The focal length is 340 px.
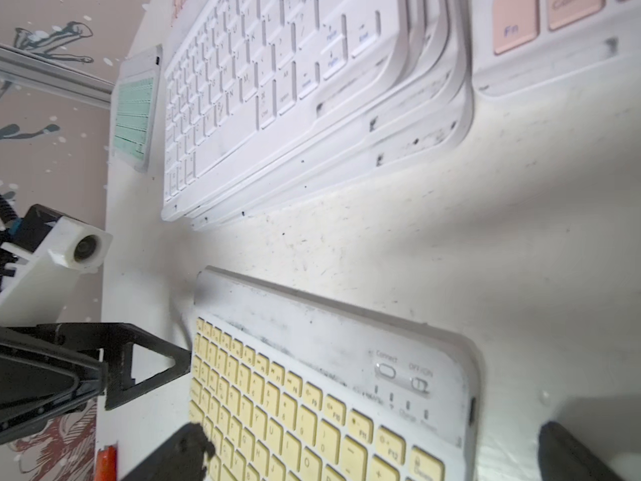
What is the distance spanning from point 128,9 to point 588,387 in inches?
29.47

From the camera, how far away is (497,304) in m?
0.105

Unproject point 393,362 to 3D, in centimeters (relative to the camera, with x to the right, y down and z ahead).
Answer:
(3.1, 4.7, 13.5)

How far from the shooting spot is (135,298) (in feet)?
1.606

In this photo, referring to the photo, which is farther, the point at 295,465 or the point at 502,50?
the point at 295,465

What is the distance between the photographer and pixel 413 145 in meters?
0.128

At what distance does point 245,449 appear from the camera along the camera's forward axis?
22.6cm

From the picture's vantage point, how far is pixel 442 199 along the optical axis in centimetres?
12.3

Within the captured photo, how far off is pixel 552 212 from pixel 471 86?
51 millimetres

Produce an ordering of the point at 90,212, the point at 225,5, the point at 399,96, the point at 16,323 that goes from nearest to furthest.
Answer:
the point at 399,96
the point at 225,5
the point at 16,323
the point at 90,212

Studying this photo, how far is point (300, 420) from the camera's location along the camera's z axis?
0.180 m

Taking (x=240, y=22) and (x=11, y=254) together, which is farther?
(x=11, y=254)

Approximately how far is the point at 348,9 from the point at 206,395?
0.265 metres

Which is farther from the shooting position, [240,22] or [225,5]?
[225,5]

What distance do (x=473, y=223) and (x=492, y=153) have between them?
23 mm

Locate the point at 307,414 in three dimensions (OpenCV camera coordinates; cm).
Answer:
(-0.5, 8.3, 17.5)

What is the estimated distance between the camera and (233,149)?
0.200 meters

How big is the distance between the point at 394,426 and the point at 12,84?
0.903 metres

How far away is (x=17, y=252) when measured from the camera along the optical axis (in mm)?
266

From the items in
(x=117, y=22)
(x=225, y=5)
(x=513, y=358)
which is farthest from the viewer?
(x=117, y=22)

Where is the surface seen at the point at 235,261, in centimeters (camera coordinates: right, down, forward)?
(-6.0, 1.4, 26.1)

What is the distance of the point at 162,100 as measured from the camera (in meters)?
0.451

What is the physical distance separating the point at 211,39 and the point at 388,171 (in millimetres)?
162
